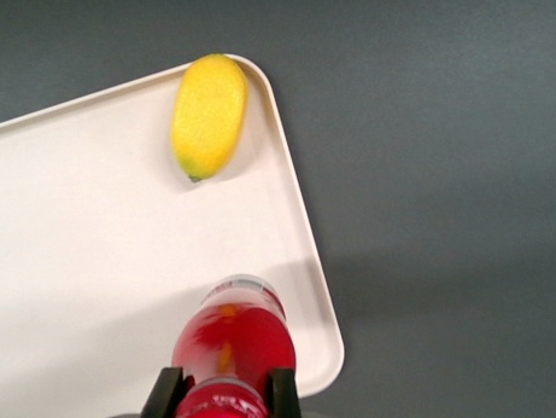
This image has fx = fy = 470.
**Question:** depth from camera for the bottle at (232,355)
**Answer:** ~152mm

**Question:** How much distance separates the camera from the tray at (41,268)?
**Answer:** ~350mm

**Question:** Camera distance of the point at (332,40)?
**Answer:** ~350mm

**Question:** From where this photo was taken, how far away is the point at (27,344)?
**Answer:** ~354mm

**Question:** Please compute the straight-line distance between the point at (212,253) and the bottle at (232,355).
**Answer:** ~209mm

**Question:** In this picture, how far from the camera is the point at (180,16)?
**Answer:** ~342mm

**Question:** How far is the point at (445,268) from me, looking through this camera?
**Answer:** ~369mm

